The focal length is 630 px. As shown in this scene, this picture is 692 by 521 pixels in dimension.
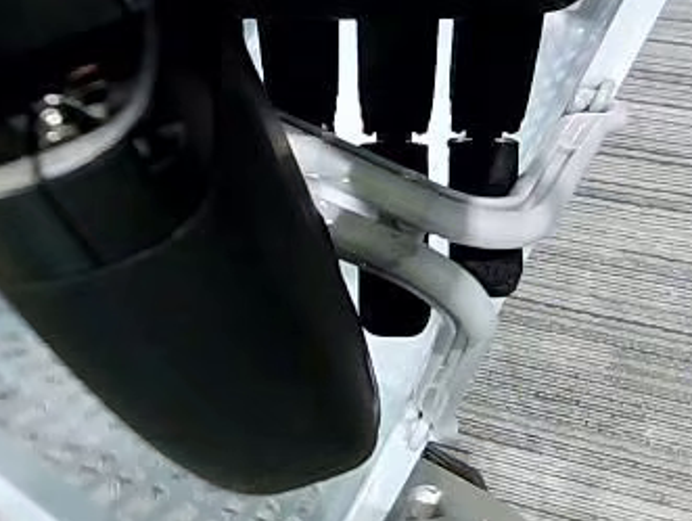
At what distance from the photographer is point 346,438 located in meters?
0.089

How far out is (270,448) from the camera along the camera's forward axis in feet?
0.273

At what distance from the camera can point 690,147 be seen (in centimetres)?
60.0

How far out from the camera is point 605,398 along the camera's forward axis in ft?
1.915

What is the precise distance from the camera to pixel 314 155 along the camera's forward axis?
0.336ft

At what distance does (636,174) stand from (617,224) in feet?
0.176

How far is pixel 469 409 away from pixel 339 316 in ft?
1.812

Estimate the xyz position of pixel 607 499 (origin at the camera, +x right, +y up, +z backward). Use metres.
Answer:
(0.232, -0.210, -0.572)

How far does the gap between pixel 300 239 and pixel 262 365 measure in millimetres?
15

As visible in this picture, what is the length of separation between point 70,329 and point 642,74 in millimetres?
670

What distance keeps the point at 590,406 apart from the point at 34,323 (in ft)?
1.943

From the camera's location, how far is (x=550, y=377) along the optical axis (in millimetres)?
594

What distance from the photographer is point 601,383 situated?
1.921 ft

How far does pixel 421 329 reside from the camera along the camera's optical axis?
0.121m

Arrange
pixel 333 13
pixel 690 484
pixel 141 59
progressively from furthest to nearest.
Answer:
pixel 690 484 > pixel 333 13 > pixel 141 59

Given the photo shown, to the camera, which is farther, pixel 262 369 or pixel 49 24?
pixel 262 369

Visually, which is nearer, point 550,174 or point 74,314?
point 74,314

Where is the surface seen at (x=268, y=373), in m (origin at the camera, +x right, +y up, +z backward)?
(-0.009, -0.013, -0.074)

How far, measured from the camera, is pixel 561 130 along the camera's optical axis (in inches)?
5.40

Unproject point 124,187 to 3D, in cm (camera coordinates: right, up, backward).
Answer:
(-1.9, 0.6, -5.4)

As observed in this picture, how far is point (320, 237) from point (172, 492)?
11.09 inches

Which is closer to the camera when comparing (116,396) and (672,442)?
(116,396)

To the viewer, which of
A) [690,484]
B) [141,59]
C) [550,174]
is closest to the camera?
[141,59]
